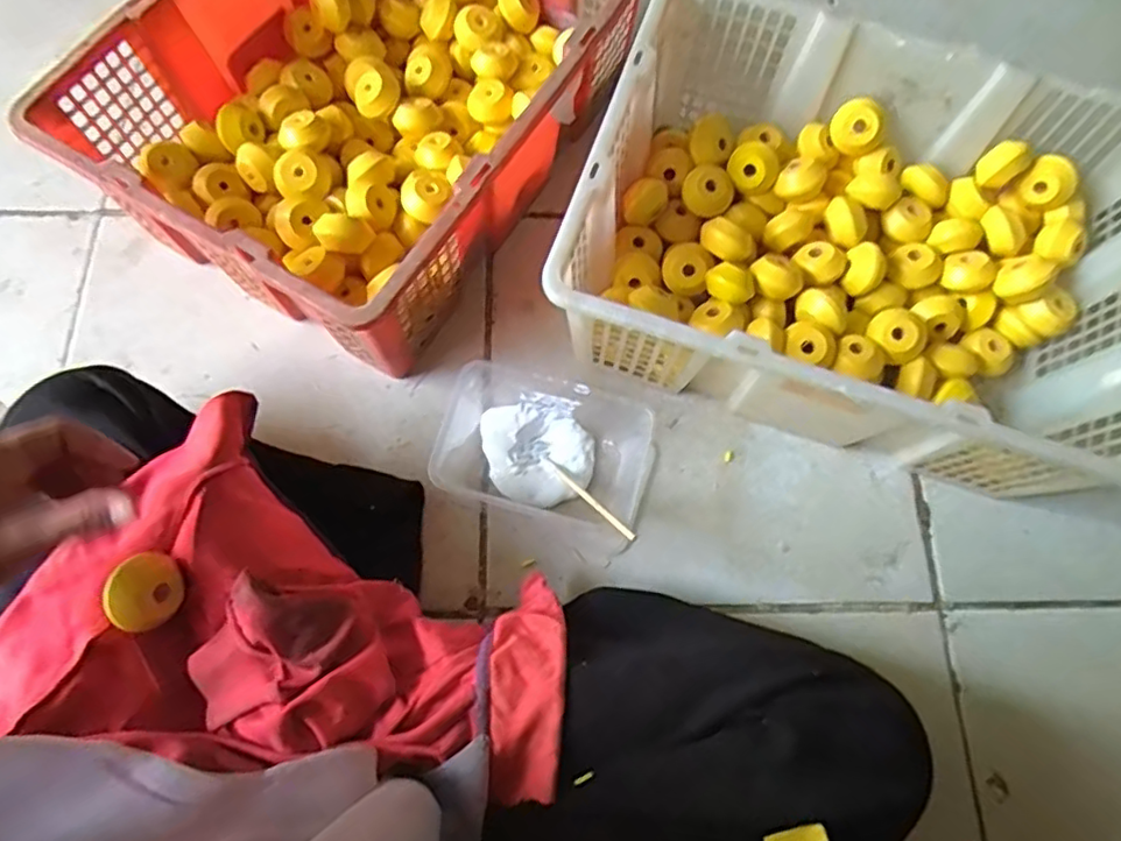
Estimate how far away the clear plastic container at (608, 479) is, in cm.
59.6
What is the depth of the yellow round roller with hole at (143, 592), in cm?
43.8
